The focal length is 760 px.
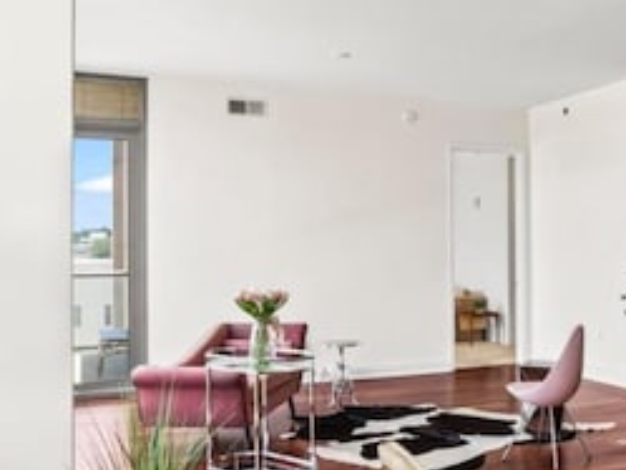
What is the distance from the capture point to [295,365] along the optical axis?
4475 millimetres

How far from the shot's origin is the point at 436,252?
783 centimetres

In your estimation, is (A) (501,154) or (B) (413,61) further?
(A) (501,154)

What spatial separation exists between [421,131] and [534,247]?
69.6 inches

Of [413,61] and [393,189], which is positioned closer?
[413,61]

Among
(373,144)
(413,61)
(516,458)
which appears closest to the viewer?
(516,458)

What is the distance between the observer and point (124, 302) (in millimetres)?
7249

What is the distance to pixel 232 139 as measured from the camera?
7.37 meters

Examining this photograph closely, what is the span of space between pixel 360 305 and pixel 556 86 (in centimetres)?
287

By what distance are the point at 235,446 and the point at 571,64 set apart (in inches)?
157

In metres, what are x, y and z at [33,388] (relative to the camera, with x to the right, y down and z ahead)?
(-0.81, 0.46, 2.50)

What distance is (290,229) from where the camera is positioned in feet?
24.5

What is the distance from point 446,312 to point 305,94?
104 inches

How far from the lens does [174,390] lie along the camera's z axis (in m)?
4.77

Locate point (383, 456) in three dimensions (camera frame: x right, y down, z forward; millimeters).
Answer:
(154, 463, 1600)

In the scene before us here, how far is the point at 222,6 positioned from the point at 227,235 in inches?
105

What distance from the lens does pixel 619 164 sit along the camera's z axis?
265 inches

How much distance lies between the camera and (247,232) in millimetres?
7367

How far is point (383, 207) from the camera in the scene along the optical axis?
25.3 ft

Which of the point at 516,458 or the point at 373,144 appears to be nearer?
the point at 516,458

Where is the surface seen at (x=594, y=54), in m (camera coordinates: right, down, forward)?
(2.25, -1.45, 5.80)

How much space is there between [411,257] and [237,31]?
10.2ft

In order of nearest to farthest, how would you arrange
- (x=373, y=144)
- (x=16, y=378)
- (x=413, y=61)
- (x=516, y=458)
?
(x=16, y=378) < (x=516, y=458) < (x=413, y=61) < (x=373, y=144)
